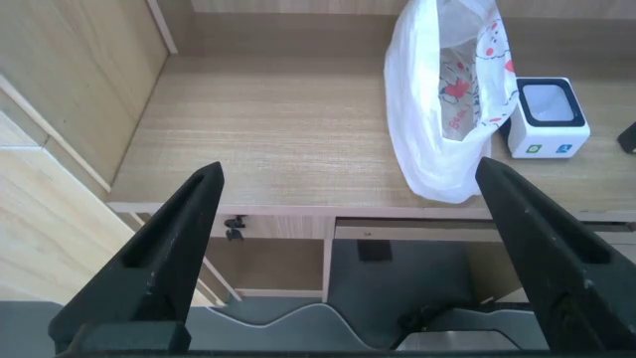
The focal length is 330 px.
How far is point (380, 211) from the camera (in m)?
0.429
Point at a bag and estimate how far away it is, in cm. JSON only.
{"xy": [449, 73], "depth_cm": 54.4}
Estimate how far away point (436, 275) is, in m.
1.039
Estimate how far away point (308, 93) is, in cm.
53.5
